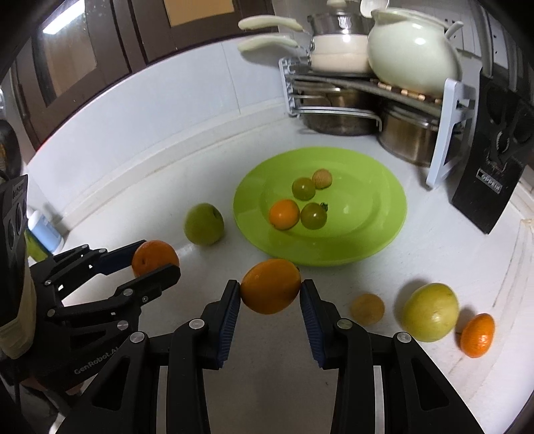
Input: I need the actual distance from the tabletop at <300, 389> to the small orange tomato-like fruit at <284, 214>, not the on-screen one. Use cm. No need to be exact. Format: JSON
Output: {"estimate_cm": 17}
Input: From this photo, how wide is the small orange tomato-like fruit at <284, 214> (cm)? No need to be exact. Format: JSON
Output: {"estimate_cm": 3}
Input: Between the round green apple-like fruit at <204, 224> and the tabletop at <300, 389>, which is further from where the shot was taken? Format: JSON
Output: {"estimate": "round green apple-like fruit"}
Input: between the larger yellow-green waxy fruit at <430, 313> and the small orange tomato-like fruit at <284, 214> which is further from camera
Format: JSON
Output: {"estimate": "small orange tomato-like fruit"}
